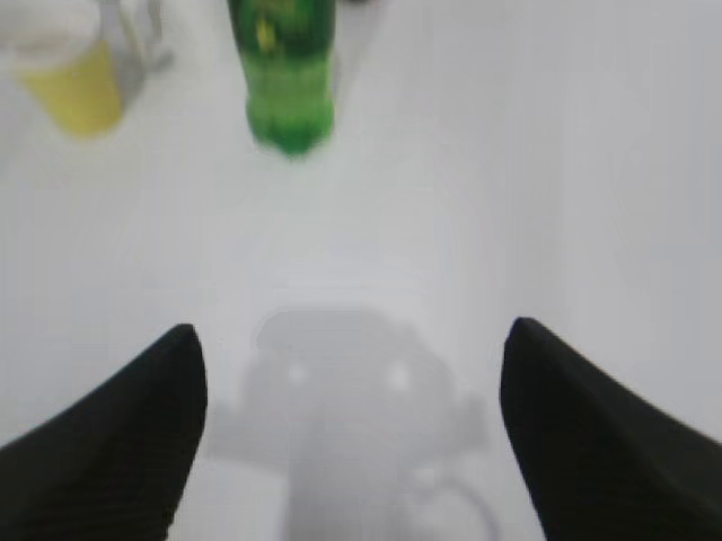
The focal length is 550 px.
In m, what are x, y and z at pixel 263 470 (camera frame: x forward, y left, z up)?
(0.317, 0.057, -0.126)

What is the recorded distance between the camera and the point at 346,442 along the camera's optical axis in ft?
1.08

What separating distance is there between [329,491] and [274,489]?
3.1 centimetres

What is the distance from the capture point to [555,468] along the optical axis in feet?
0.31

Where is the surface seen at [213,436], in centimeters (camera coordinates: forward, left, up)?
(32.9, 8.8, -11.0)

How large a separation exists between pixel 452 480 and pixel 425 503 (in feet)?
0.07

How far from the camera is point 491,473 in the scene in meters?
0.32

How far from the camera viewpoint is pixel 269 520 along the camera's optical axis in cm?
29.9

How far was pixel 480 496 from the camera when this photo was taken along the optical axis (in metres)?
0.31

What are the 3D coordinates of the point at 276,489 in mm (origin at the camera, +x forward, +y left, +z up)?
(310, 48, -134)

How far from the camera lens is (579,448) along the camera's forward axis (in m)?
0.09

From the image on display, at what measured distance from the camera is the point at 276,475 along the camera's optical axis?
0.32 m

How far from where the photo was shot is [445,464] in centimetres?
32.4

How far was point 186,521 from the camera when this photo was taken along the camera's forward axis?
29.6 centimetres
